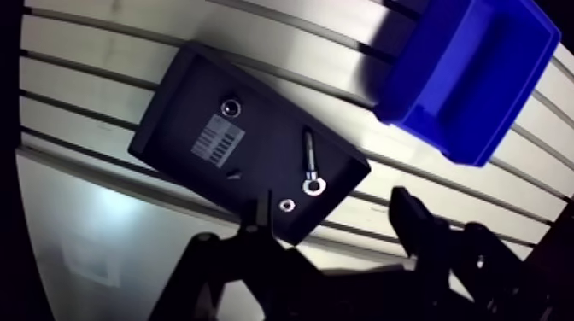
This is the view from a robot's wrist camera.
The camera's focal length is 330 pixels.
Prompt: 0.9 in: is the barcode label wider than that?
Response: yes

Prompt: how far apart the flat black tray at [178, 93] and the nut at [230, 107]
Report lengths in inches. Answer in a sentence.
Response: The 3D distance between the flat black tray and the nut comes to 2.1 in.

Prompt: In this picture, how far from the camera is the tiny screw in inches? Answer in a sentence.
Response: The distance between the lens and the tiny screw is 13.3 in.

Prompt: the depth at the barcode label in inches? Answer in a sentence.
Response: From the viewpoint of this photo, the barcode label is 12.7 in away.

